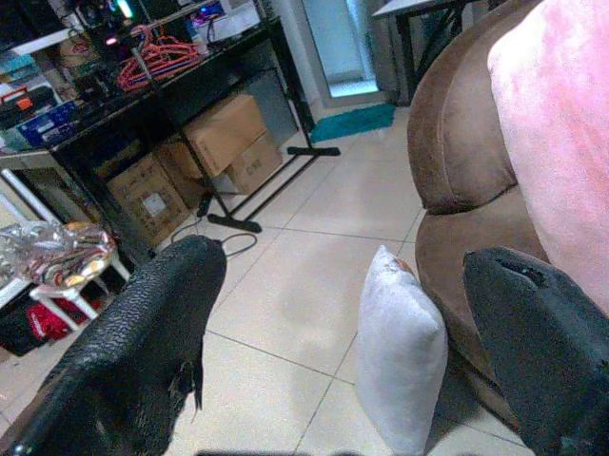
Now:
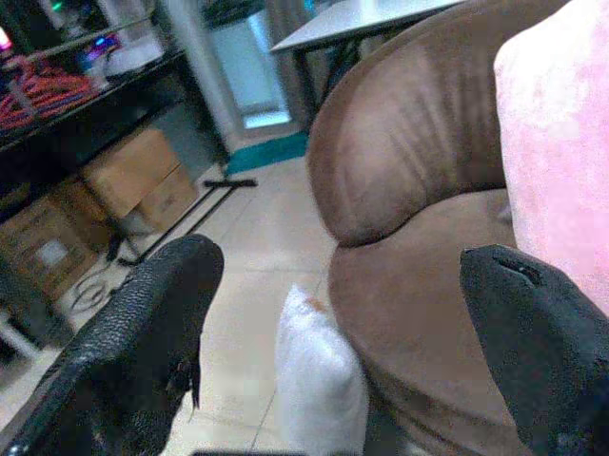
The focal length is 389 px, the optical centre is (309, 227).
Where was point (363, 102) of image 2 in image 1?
[469, 68]
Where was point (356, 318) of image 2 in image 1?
[444, 280]
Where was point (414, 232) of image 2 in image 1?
[509, 203]
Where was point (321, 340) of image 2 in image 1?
[408, 296]
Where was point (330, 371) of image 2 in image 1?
[416, 324]
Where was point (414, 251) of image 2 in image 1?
[509, 221]
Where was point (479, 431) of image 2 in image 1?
hidden
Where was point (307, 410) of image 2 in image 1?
[389, 359]
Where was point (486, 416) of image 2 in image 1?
hidden
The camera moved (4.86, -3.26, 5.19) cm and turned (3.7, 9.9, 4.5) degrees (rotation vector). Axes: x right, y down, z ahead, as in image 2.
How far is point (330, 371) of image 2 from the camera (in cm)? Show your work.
Same point in image 1: (416, 324)
Lens distortion: small
Corrected for the turn = (416, 324) rotated by (-3.7, -9.9, -4.5) degrees = (356, 341)
Disparity in y = 341 − 371 = -30 px
Pixels from centre = 341 − 227 = 114 px
Depth = (focal length × move down − pixels from centre × move ahead) / disparity = (389 × (-3.26) − 114 × 5.19) / (-30) = (-1268.14 − 591.66) / (-30) = -1859.8 / (-30) = 62.0 cm
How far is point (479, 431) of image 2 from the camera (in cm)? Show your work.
Same point in image 1: hidden, so can't triangulate
Depth by eye ≈ 53.8 cm
